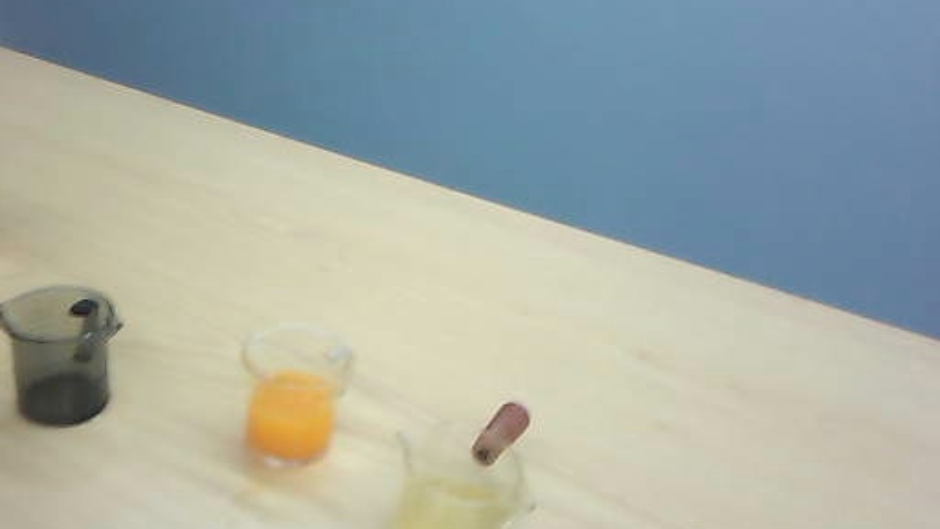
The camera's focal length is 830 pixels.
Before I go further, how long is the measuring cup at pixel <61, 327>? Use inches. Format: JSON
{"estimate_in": 3}
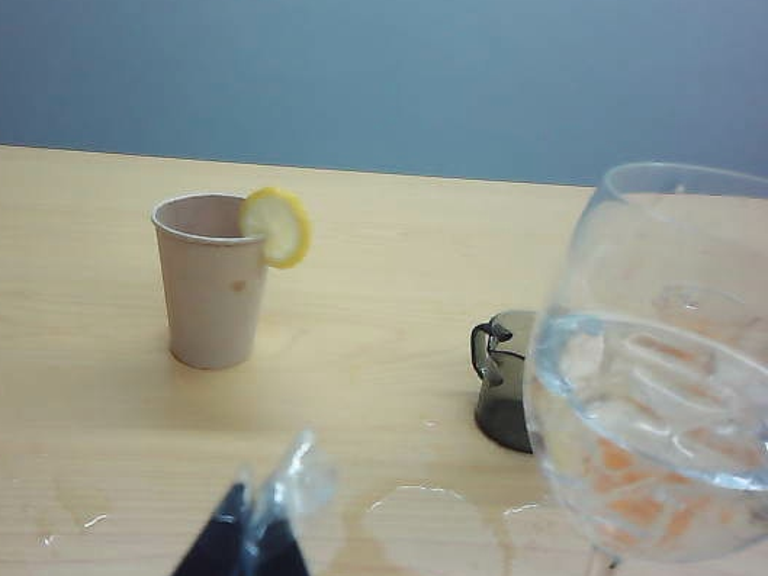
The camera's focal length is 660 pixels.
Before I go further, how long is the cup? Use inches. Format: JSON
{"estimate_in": 4}
